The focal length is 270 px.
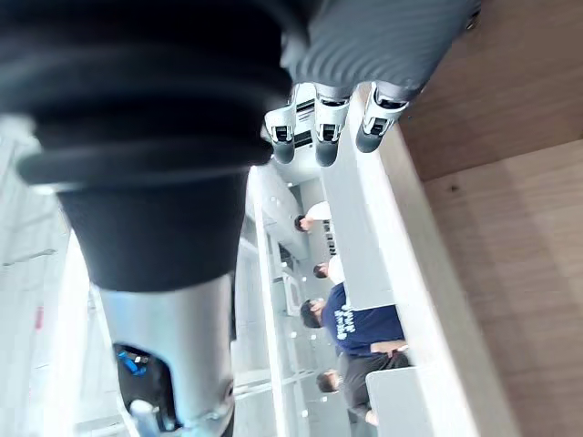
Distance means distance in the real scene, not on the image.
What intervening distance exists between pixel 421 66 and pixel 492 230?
1.297ft

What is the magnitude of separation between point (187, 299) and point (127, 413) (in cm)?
6.0

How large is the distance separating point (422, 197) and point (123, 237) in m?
0.21

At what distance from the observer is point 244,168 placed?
0.07m

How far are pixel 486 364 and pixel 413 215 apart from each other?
103mm

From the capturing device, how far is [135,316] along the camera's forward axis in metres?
0.08

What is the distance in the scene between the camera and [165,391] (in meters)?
0.10

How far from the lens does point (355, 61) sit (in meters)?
0.07

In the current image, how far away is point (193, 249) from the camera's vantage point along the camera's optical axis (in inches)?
2.98

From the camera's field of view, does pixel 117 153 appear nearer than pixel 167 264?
Yes

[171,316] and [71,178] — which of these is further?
[171,316]

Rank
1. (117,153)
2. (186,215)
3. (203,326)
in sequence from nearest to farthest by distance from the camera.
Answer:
1. (117,153)
2. (186,215)
3. (203,326)

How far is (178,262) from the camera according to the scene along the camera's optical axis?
0.08 metres

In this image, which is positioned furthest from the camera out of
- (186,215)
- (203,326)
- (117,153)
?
(203,326)

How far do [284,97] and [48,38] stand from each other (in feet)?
0.14

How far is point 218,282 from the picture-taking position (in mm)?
87

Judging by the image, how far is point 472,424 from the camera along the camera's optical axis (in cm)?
13.8

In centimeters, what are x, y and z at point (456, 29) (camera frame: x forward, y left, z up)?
(6.8, -4.4, 5.1)

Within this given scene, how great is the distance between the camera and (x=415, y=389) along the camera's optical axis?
0.21 metres

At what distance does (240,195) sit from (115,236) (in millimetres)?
33

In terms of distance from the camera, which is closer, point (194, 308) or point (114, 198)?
point (114, 198)

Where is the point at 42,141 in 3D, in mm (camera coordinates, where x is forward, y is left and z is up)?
(46, 42, 15)

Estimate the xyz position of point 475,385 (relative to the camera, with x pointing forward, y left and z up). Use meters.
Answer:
(0.150, -0.107, -0.088)
